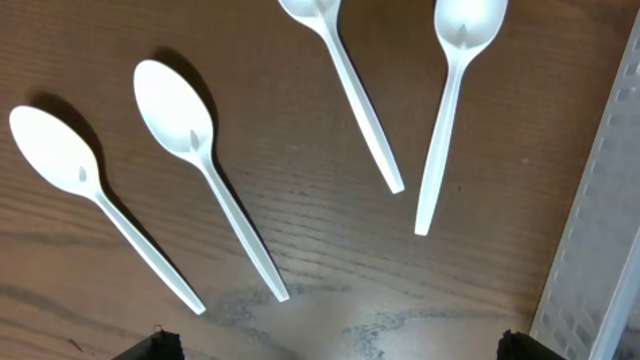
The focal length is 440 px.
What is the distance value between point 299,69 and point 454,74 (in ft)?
0.293

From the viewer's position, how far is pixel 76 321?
1.005 ft

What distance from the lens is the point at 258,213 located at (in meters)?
0.279

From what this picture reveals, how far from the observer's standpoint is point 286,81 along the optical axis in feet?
0.866

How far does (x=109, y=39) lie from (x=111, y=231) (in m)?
0.121

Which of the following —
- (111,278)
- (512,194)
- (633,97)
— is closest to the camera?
(633,97)

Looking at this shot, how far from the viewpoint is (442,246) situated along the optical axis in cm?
27.0

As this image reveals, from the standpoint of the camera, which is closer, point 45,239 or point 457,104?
point 457,104

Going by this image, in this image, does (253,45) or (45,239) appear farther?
(45,239)

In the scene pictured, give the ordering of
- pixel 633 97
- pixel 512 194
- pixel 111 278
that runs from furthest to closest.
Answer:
pixel 111 278, pixel 512 194, pixel 633 97

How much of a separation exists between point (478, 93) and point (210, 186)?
172 mm

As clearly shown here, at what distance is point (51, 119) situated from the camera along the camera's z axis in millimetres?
270

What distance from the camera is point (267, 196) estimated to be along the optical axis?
0.908 ft

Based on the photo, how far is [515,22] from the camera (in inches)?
9.66

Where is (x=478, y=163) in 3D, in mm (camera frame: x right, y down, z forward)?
(95, -10, 260)

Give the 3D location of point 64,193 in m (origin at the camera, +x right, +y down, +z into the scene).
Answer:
(-0.168, 0.009, 0.291)

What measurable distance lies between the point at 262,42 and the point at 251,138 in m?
0.056

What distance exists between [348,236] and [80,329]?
20.2 centimetres

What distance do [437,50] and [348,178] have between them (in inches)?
3.55

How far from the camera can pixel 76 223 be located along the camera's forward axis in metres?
0.293

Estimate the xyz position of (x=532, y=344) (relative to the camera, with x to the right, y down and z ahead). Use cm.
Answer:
(4.1, 3.2, 8.1)

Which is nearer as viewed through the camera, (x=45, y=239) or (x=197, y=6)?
(x=197, y=6)

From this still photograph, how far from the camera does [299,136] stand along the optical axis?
0.881ft
